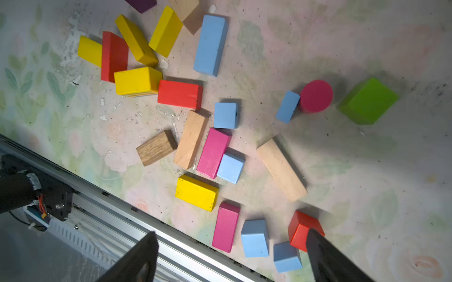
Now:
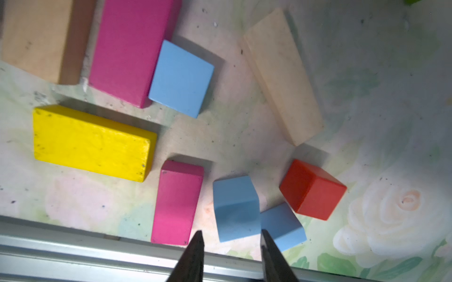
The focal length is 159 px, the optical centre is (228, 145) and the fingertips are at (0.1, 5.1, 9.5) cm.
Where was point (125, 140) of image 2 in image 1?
[206, 191]
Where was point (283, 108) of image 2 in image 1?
[279, 181]
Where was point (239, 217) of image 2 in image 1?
[256, 243]
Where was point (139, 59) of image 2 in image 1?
[214, 161]
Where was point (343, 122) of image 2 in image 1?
[329, 190]
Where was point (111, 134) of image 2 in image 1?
[201, 188]
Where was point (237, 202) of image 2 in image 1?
[256, 234]
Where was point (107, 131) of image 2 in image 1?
[200, 187]
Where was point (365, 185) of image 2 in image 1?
[364, 240]
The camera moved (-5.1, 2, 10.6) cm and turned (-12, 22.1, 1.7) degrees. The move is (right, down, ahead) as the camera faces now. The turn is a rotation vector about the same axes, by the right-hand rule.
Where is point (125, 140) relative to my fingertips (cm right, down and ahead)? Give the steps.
Same point in image 1: (206, 191)
Lens distortion: small, but non-square pixels can throw off triangulation
Depth ≈ 9.4 cm
Right of the camera = (x - centre x) * depth / focal length = (125 - 228) * 9.4 / 159 = -6.1 cm
Down from the camera = (y - centre y) * depth / focal length = (140 - 145) * 9.4 / 159 = -0.3 cm
Offset = (right, down, depth) - fingertips = (-6.1, -0.3, 9.4) - (0.1, 5.1, 9.5) = (-6.2, -5.4, -0.1) cm
Is that point where the fingertips would close? no
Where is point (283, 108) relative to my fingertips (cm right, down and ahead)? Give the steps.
Same point in image 1: (279, 181)
Lens distortion: small
Without the rotation = (279, 181) rotated by (12, -22.1, -1.7) degrees = (216, 145)
Shift in x = 216 - 283 = -67 px
Pixels from centre = 216 - 228 = -12 px
Depth = (focal length * move right - pixels from centre * move ahead) / shift = (159 * (-5.1) - (-12) * 10.6) / (-67) = (-810.9 - (-127.2)) / (-67) = -683.7 / (-67) = 10.2 cm
Right of the camera ≈ 3.6 cm
Down from the camera ≈ -2.2 cm
Offset = (right, down, depth) - fingertips = (3.6, -2.2, 10.2) - (0.1, 5.1, 9.5) = (3.5, -7.3, 0.7) cm
Is that point where the fingertips would close? no
